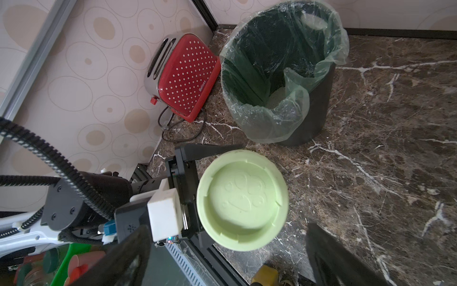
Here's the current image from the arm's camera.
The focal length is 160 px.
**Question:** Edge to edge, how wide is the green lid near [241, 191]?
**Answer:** 3.0 in

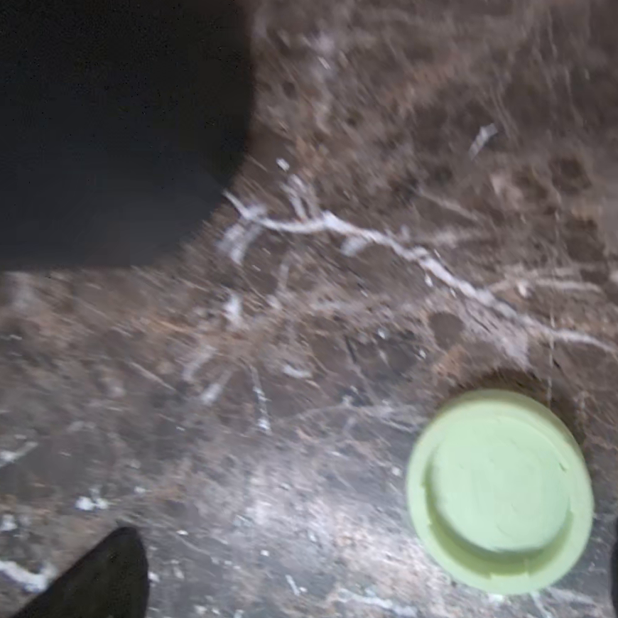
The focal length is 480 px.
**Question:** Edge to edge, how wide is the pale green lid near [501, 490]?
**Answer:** 3.1 in

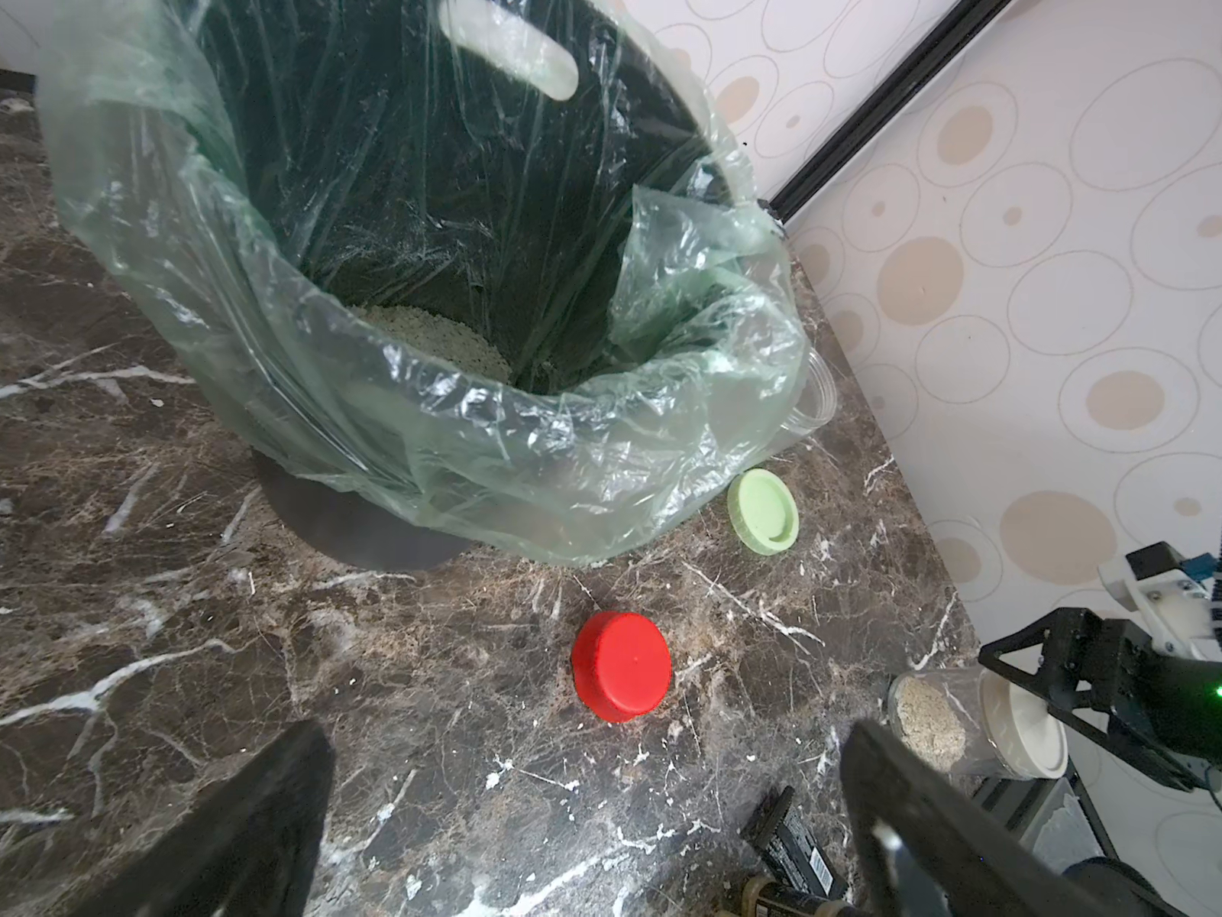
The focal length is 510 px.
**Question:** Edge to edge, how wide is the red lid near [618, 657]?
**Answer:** 2.8 in

